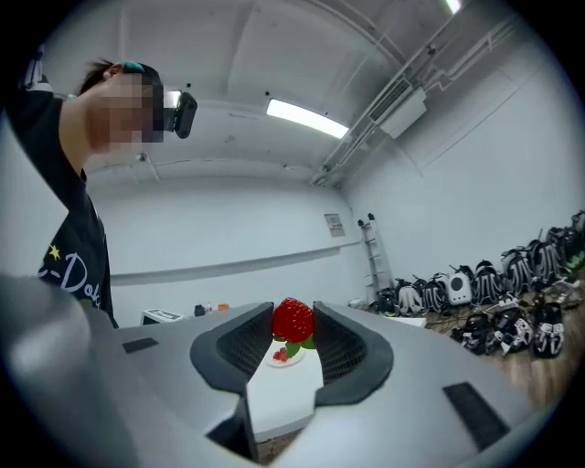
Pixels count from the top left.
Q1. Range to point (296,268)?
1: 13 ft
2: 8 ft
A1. 2: 8 ft

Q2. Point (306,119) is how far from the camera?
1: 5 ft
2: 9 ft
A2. 1: 5 ft

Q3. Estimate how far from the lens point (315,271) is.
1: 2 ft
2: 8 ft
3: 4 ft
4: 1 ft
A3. 2: 8 ft

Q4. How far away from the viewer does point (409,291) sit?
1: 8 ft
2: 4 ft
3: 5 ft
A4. 3: 5 ft

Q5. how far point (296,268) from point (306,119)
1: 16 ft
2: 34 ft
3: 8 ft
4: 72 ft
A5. 3: 8 ft

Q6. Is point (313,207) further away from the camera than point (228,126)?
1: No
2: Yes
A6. 2: Yes

